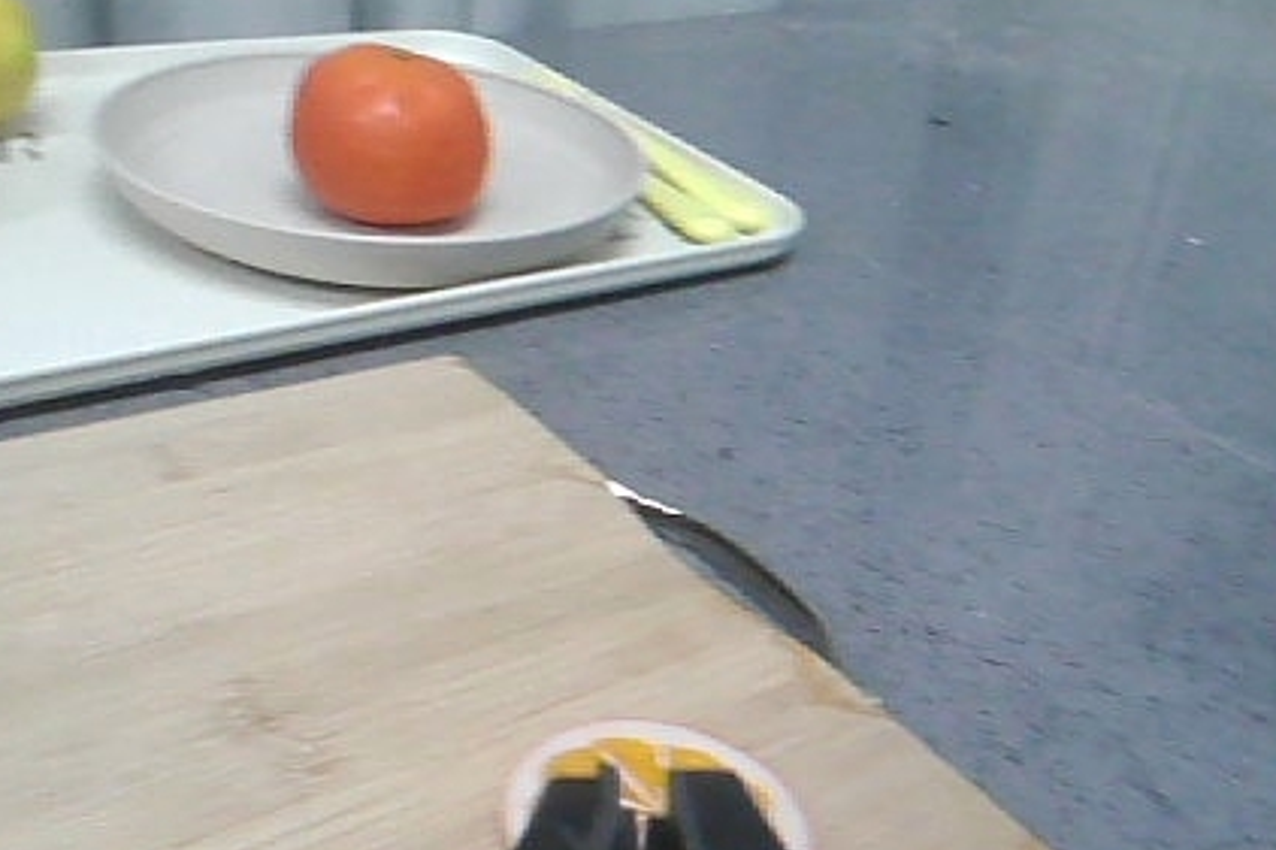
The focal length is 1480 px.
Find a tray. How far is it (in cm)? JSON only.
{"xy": [43, 291], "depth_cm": 47.4}
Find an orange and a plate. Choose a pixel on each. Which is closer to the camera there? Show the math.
Orange: pixel (385, 122), depth ≈ 50.8 cm
Plate: pixel (192, 137), depth ≈ 58.8 cm
Compare the depths: 50.8 < 58.8
Closer to the camera: orange
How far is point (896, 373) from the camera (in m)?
0.504
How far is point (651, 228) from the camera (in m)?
0.582
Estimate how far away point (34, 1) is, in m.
0.655
